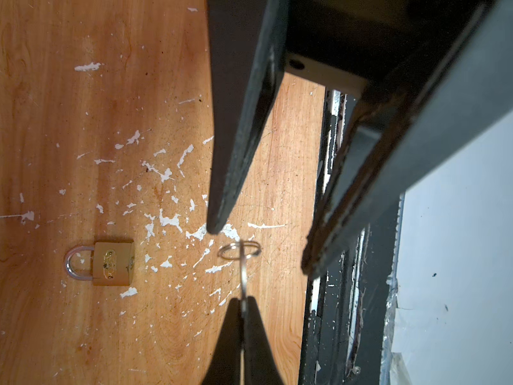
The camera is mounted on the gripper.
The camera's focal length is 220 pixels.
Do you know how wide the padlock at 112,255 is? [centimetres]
4.6 cm
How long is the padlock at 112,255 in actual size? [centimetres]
8.0 cm
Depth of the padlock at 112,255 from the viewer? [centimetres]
24.7 cm
